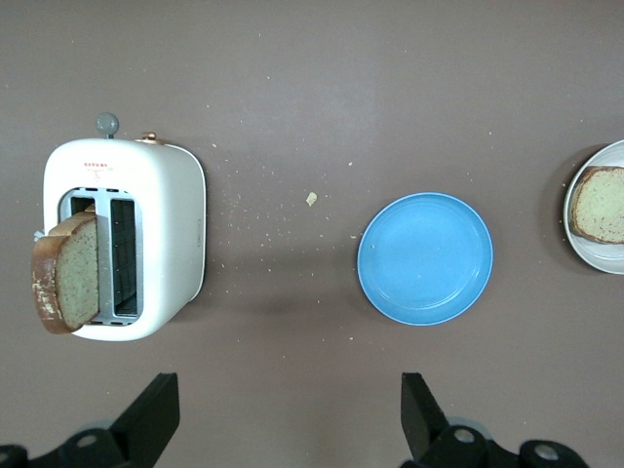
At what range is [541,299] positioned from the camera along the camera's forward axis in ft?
1.922

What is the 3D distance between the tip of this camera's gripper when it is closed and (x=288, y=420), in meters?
0.511

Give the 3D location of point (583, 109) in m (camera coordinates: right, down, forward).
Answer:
(0.385, -0.185, 0.537)

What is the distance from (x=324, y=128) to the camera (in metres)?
0.538

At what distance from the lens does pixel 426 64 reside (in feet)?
1.720

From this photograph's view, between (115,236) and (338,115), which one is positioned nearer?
(115,236)

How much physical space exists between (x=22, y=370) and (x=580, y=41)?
3.175ft

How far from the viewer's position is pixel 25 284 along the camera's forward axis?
57.3 cm

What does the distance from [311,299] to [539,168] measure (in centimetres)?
39.1

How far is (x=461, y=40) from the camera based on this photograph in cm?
51.9

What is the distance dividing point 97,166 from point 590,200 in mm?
638

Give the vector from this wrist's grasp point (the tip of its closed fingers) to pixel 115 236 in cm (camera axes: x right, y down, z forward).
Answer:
(-20.9, -6.4, 24.9)

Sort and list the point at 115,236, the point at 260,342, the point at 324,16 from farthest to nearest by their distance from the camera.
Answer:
the point at 260,342 → the point at 324,16 → the point at 115,236

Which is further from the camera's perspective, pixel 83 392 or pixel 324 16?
pixel 83 392

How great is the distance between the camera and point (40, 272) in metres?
0.326

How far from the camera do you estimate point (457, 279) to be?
57.1 centimetres

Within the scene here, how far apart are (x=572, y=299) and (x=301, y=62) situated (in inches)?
21.48

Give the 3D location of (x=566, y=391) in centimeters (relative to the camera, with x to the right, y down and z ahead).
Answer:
(41.2, 25.1, 61.2)

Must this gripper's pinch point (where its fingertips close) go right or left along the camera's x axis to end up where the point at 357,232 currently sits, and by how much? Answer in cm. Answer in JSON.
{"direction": "right", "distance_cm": 7.3}

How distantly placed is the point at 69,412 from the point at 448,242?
661mm

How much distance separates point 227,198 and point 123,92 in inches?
8.08

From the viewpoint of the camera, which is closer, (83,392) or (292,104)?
(292,104)

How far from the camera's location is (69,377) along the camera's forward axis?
1.966ft

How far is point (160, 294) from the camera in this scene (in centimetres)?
41.3

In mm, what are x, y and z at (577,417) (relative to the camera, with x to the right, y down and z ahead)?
(434, 297, 620)

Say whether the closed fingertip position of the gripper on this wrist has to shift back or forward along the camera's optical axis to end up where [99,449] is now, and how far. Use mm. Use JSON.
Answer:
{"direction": "back", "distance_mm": 65}

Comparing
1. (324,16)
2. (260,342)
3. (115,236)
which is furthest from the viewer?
(260,342)
